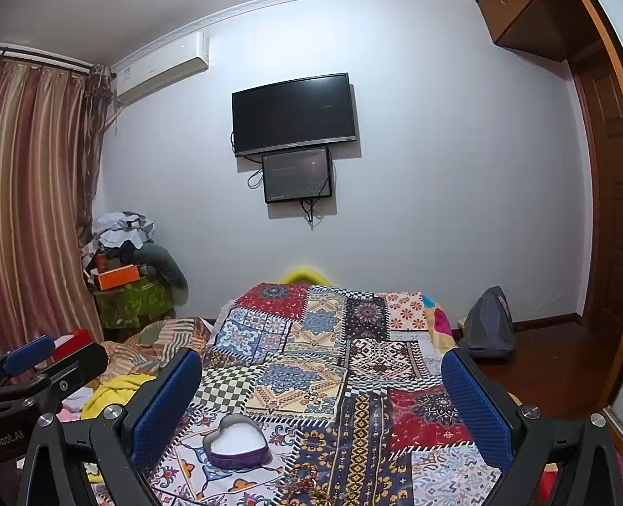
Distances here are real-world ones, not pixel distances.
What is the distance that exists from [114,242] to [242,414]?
1628 millimetres

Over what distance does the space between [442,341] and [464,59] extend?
1707 mm

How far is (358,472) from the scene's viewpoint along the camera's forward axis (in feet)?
0.991

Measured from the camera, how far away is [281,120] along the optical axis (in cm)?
150.1

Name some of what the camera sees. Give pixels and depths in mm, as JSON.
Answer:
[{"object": "grey bag", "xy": [489, 326], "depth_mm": 1295}]

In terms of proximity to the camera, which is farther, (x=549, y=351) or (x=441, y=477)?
(x=549, y=351)

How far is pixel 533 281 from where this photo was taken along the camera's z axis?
145.7 centimetres

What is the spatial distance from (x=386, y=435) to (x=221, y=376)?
34.6cm

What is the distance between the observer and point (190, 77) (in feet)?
5.291

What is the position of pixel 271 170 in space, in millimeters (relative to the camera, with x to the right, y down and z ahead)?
(-230, -475, 1567)

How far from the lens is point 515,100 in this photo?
1.271m

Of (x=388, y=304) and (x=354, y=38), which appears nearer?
(x=388, y=304)

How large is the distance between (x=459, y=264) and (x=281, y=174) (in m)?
1.187

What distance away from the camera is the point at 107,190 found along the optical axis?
1863 mm

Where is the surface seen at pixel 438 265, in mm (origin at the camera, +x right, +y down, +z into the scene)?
(757, 67, 1569)

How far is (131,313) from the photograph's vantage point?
1.462 metres

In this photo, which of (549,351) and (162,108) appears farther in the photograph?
(162,108)

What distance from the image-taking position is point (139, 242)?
1.577 m
